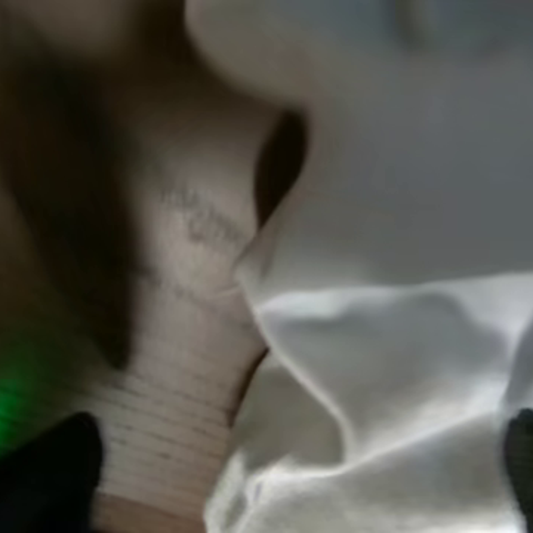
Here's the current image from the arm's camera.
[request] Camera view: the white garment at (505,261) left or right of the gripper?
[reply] right
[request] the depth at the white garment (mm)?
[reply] around 75 mm
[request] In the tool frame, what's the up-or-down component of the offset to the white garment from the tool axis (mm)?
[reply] 40 mm up
